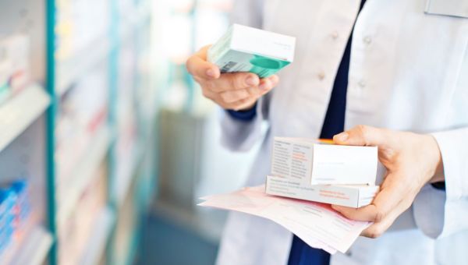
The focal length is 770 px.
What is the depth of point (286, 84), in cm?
88.9
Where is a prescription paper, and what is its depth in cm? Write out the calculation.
Position in the image: (295, 217)
Endpoints: (203, 198), (357, 235)
Apparent span = √((357 − 203)² + (235 − 198)²) = 158 px
Real span ≈ 15.3 cm
Depth = focal length × real span ÷ apparent span = 770 × 15.3 ÷ 158 = 74.6 cm
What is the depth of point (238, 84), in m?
0.773
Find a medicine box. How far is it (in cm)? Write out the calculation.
Position in the image: (322, 192)
Endpoints: (266, 186), (373, 197)
Apparent span = √((373 − 266)² + (197 − 186)²) = 108 px
Real span ≈ 10.4 cm
Depth = focal length × real span ÷ apparent span = 770 × 10.4 ÷ 108 = 74.1 cm
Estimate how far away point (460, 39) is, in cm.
77.0
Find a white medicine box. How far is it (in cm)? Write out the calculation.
Position in the image: (323, 162)
Endpoints: (272, 157), (376, 167)
Apparent span = √((376 − 272)² + (167 − 157)²) = 104 px
Real span ≈ 10.0 cm
Depth = focal length × real span ÷ apparent span = 770 × 10.0 ÷ 104 = 74.0 cm
